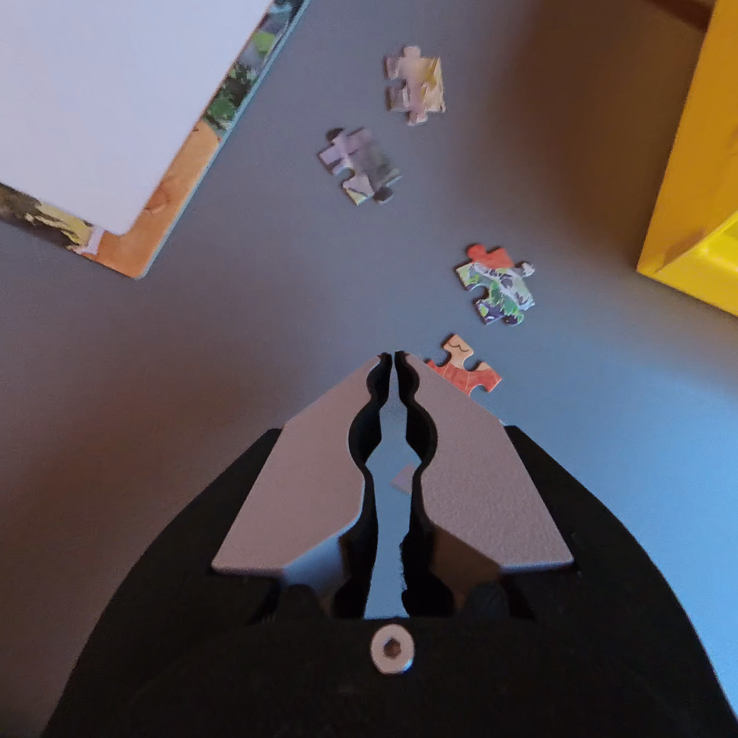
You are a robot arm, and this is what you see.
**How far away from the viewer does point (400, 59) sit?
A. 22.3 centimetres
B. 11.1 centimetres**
A

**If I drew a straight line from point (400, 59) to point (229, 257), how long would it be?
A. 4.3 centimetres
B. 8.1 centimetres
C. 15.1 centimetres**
C

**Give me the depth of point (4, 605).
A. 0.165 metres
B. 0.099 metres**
A

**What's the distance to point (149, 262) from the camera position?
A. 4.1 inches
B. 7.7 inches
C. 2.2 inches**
B

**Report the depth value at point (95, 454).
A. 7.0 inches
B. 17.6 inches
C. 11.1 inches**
A

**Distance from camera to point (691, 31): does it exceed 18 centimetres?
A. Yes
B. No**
A

